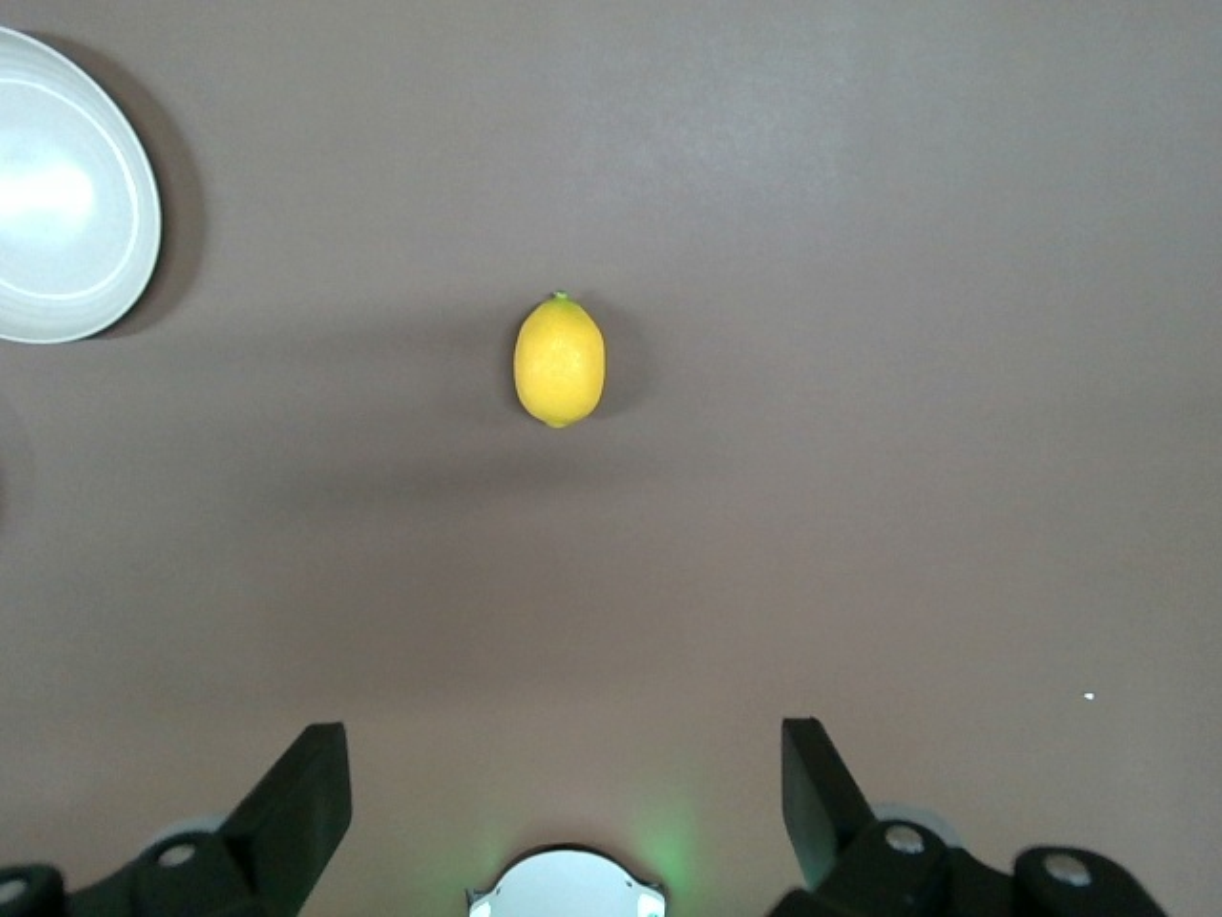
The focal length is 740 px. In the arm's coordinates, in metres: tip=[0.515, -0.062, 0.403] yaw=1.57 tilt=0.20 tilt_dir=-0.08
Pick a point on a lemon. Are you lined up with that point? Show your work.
Lemon: at (558, 362)
Spot straight below the gripper: (601, 388)
Gap right in the picture ≈ -0.028 m
Gap up in the picture ≈ 0.021 m
Picture right, in the arm's axes = (cos(yaw), sin(yaw)) = (cos(1.57), sin(1.57)) = (0.001, 1.000)
Picture up, in the arm's axes = (-sin(yaw), cos(yaw)) = (-1.000, 0.001)
Move = gap right · picture right + gap up · picture up = -0.028 · (0.001, 1.000) + 0.021 · (-1.000, 0.001) = (-0.021, -0.028) m
New position = tip + move = (0.515, -0.062) + (-0.021, -0.028) = (0.494, -0.090) m
Distance to move = √((-0.021)² + (-0.028)²) = 0.035 m
Lined up (within 0.02 m)? 0.035 ≥ 0.02, so no
